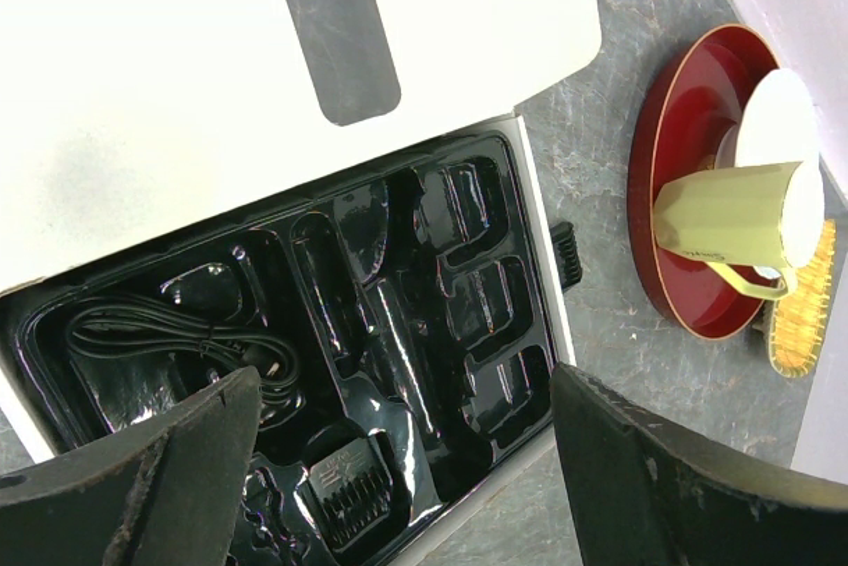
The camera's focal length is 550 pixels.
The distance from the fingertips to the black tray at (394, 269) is 16.7 centimetres.
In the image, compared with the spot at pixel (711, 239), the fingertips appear lower.
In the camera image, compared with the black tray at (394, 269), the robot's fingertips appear lower.
